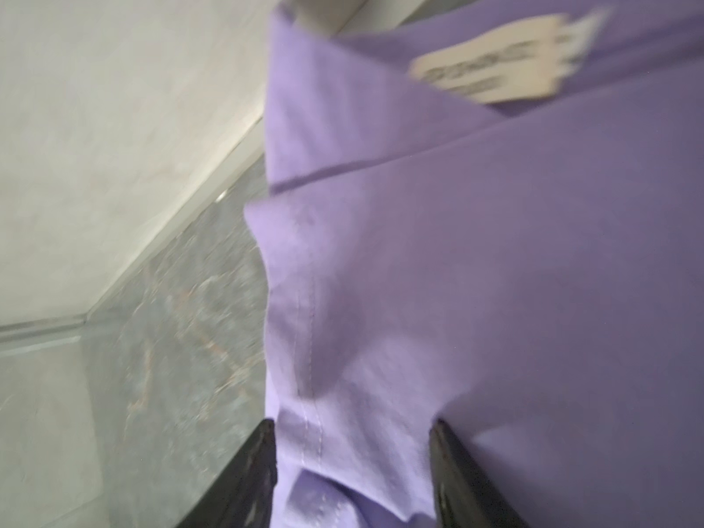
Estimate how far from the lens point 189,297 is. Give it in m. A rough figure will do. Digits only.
0.21
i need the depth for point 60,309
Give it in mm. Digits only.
450
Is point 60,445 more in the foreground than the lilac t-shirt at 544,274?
No
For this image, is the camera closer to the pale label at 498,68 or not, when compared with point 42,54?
Yes
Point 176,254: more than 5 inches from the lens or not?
Yes
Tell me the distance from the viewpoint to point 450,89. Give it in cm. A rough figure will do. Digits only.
9
